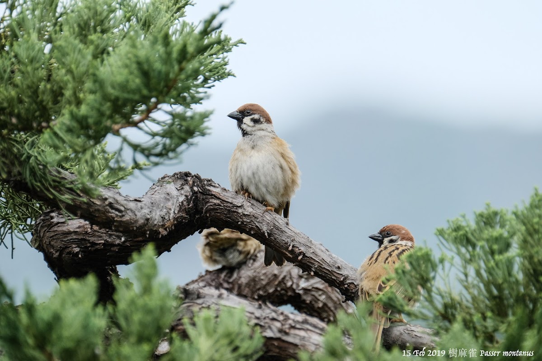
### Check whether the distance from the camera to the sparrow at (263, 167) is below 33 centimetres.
no

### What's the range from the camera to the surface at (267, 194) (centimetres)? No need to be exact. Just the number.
65

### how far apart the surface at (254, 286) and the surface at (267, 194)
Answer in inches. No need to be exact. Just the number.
5

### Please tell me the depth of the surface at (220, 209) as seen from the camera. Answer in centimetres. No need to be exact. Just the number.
55

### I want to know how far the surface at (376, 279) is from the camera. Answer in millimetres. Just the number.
568

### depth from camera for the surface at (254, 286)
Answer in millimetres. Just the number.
752

